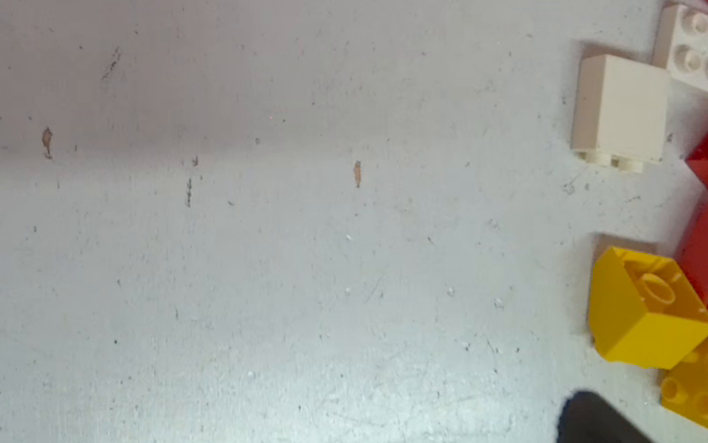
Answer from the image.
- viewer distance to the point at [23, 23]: 0.20 m.
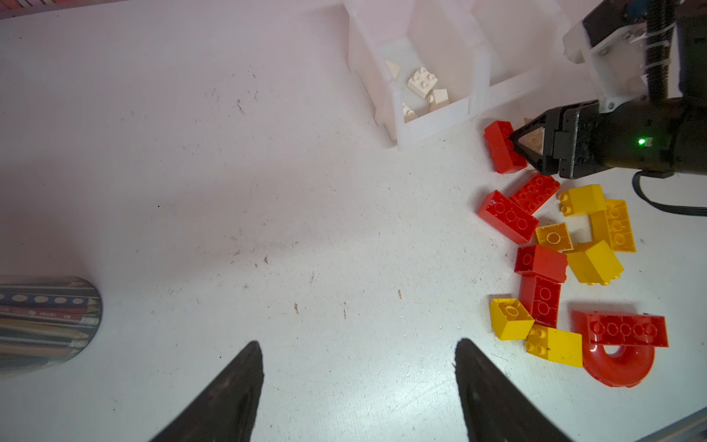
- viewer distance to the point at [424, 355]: 0.29 m.
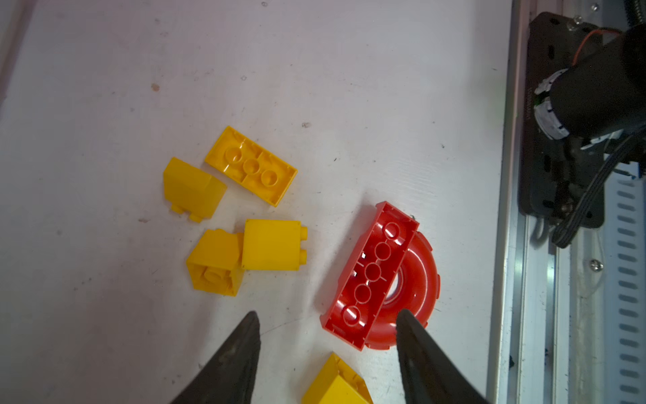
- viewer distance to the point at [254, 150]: 0.18 m.
